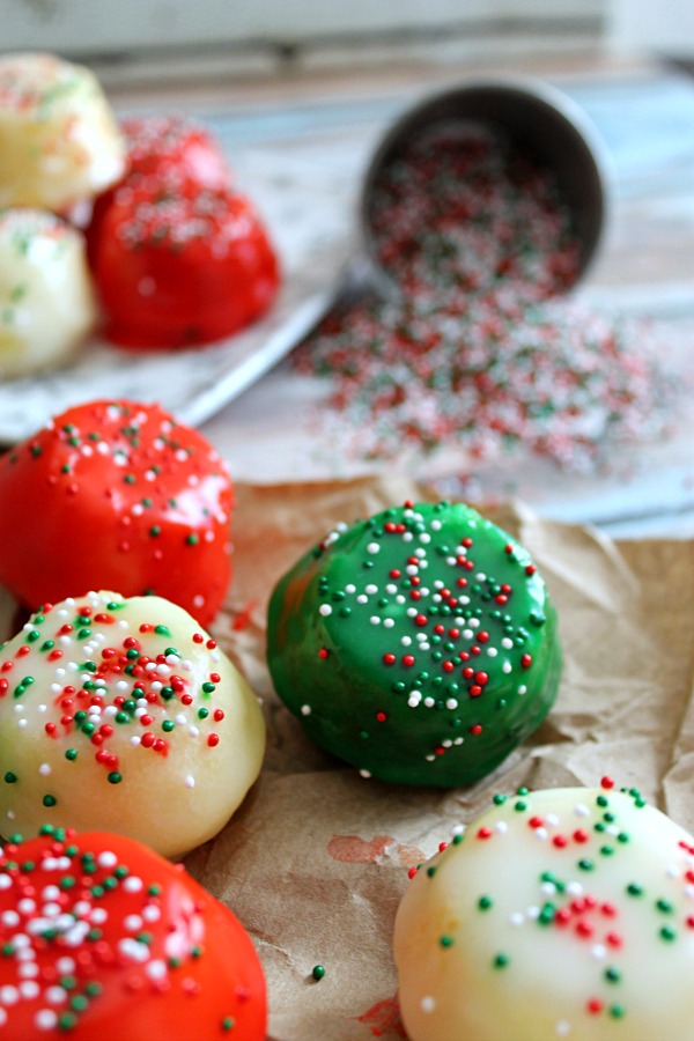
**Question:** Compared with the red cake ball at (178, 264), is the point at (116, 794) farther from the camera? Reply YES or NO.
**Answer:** NO

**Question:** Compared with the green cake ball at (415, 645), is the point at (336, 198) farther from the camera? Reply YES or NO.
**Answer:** YES

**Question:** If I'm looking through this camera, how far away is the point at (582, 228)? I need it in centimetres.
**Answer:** The point at (582, 228) sits about 38.6 centimetres away.

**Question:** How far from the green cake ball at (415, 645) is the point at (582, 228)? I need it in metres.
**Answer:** Straight line: 0.156 metres.

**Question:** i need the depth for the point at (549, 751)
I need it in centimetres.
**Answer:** Somewhere near 27.9 centimetres.

